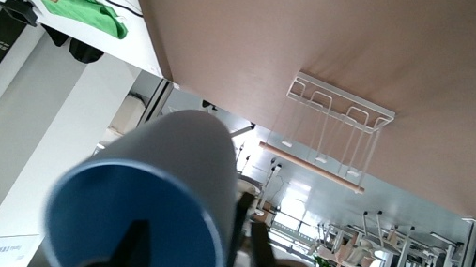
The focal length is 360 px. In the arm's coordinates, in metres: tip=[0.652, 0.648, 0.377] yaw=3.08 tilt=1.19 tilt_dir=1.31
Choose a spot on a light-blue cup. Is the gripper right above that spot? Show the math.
Light-blue cup: at (167, 174)
Where the gripper would land: (201, 242)
Gap right in the image ≈ -0.022 m
Gap up in the image ≈ 0.032 m
Image right, in the arm's axes = (cos(yaw), sin(yaw)) = (cos(3.08), sin(3.08)) = (-0.998, 0.062)
Image up, in the arm's axes = (-sin(yaw), cos(yaw)) = (-0.062, -0.998)
Move = gap right * image right + gap up * image up = -0.022 * (-0.998, 0.062) + 0.032 * (-0.062, -0.998) = (0.020, -0.033) m
Target = tip + move = (0.652, 0.648) + (0.020, -0.033) = (0.672, 0.615) m
Distance to move = sqrt(0.020^2 + (-0.033)^2) = 0.039 m
Lined up (within 0.02 m)? 0.039 >= 0.02, so no
